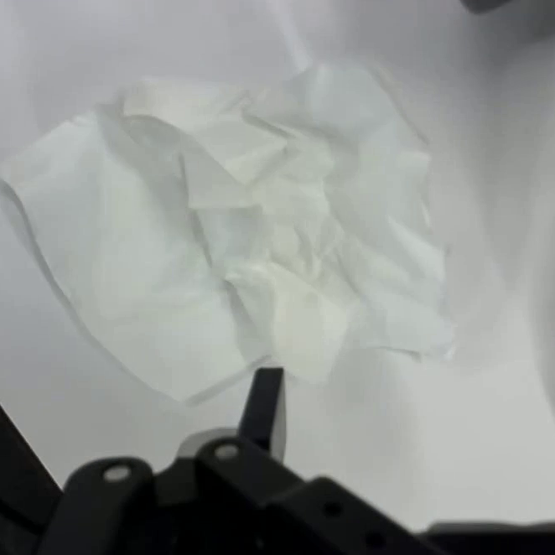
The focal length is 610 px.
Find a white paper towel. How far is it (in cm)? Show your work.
Position in the image: (222, 199)
Opposite edges: (43, 257), (424, 205)
Apparent span = √((424 - 43)² + (257 - 205)²) = 385 px
Actual span ≈ 14.4 cm
Distance = focal length · actual span / apparent span = 610 · 14.4 / 385 = 22.8 cm
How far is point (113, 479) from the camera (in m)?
0.10
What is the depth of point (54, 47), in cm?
22.0
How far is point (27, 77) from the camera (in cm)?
22.4
